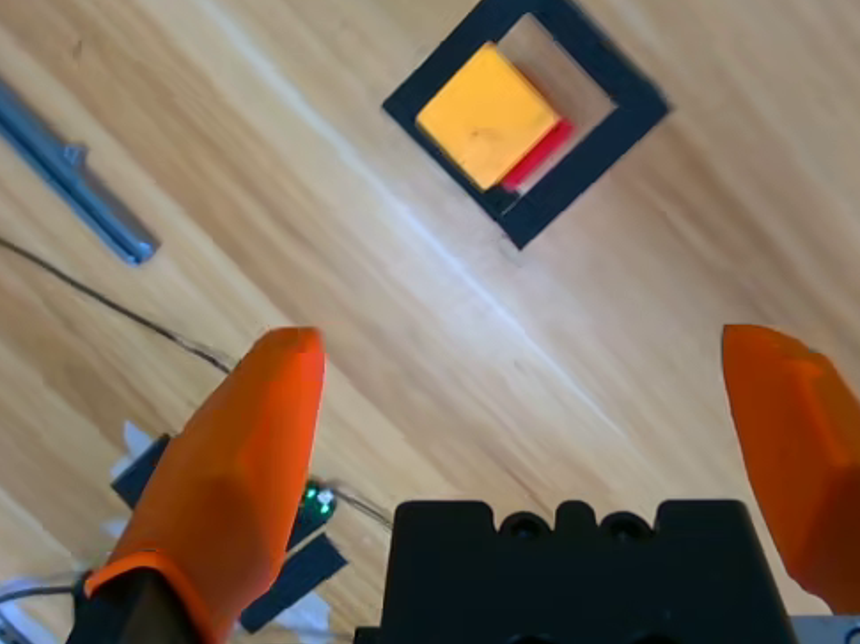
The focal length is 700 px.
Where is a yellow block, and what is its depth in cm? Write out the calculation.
Pixel: (484, 119)
Edge pixels: (449, 155), (525, 78)
Span in the image = √((525 − 449)² + (155 − 78)²) = 108 px
True span ≈ 4.1 cm
Distance = focal length × true span ÷ span in the image = 700 × 4.1 ÷ 108 = 26.6 cm
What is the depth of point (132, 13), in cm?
35.6
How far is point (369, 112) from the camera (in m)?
0.35
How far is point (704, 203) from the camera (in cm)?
34.1
